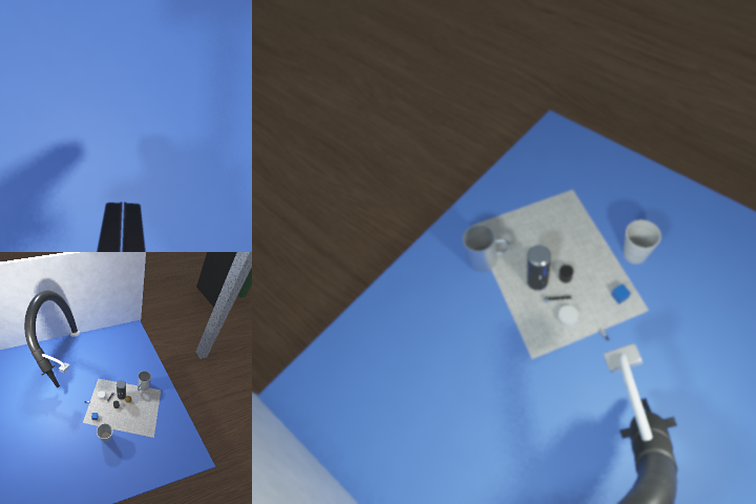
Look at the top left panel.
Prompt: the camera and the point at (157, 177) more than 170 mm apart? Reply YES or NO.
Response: YES.

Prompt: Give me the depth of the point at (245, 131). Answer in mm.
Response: About 265 mm.

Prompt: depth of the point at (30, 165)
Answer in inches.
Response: The depth is 7.9 in.

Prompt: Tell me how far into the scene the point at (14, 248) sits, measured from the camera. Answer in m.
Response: Close to 0.199 m.

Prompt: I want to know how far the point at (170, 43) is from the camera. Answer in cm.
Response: That's 23.3 cm.

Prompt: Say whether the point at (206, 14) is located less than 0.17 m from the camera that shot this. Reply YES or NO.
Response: NO.

